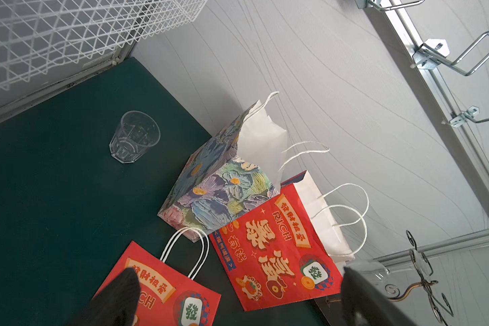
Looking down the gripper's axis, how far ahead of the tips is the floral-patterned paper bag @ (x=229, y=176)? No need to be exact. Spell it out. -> ten inches
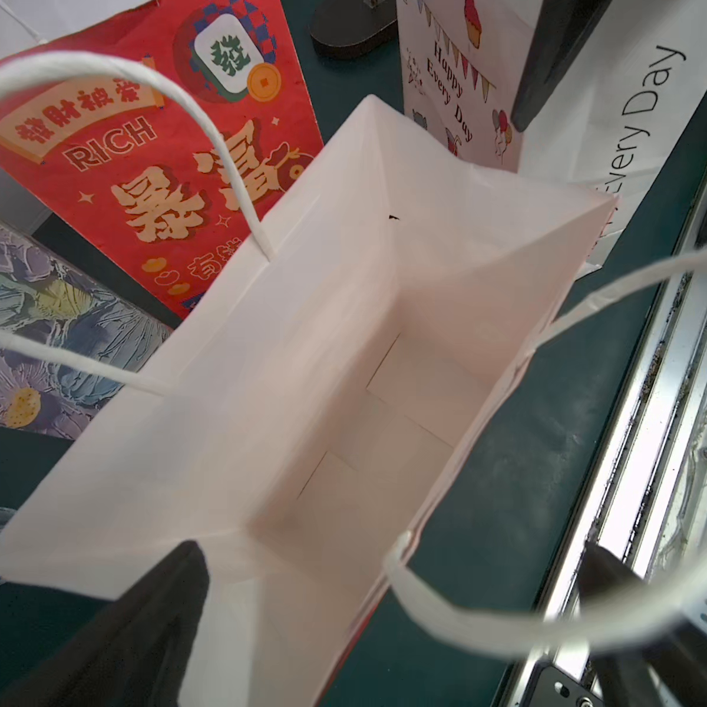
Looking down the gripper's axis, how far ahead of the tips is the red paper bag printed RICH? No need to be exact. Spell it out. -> nine inches
